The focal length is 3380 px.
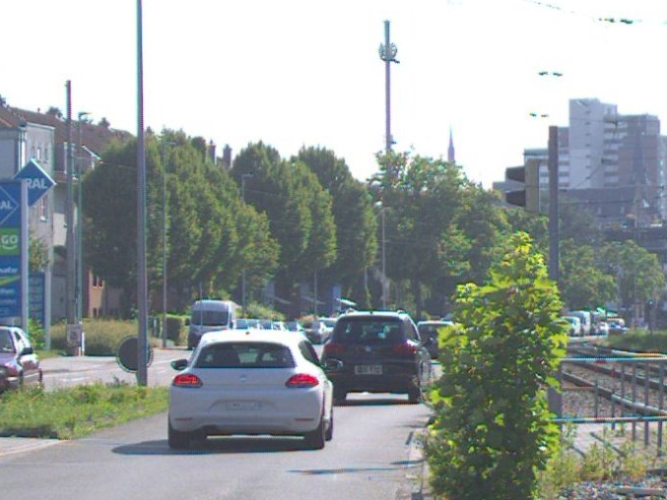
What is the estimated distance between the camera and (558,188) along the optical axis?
36820mm

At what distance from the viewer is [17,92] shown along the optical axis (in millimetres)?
37120

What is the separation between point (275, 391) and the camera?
124 ft

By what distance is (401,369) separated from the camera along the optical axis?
5922cm

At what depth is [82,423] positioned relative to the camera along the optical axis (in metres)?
41.8

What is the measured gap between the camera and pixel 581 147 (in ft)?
121
